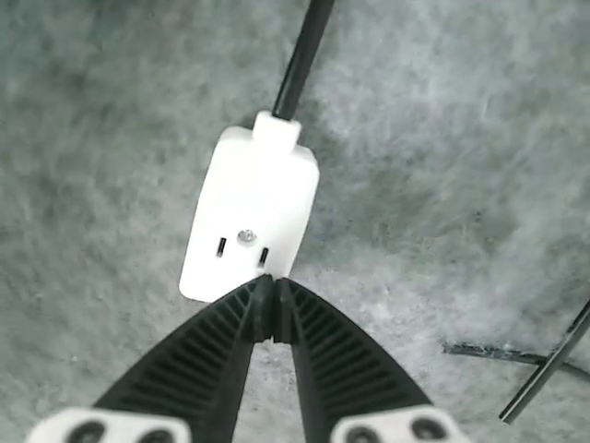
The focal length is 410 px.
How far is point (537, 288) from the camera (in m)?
0.142
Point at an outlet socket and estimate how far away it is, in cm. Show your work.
Location: (246, 216)
Edges: (199, 197), (306, 225)
Size in the image = √((306 - 199)² + (225 - 197)²) = 111 px
True size ≈ 3.0 cm
Distance = focal length · true size / size in the image = 410 · 3.0 / 111 = 11.1 cm
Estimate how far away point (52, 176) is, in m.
0.126
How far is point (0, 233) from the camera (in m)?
0.134
